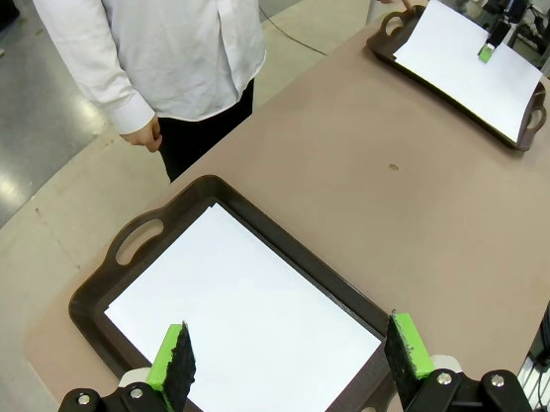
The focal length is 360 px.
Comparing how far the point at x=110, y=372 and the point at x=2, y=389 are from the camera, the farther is the point at x=2, y=389.
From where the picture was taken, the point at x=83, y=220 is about 140 cm away.
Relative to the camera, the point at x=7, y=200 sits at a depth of 142 cm.
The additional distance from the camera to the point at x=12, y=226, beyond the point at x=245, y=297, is 91 cm.
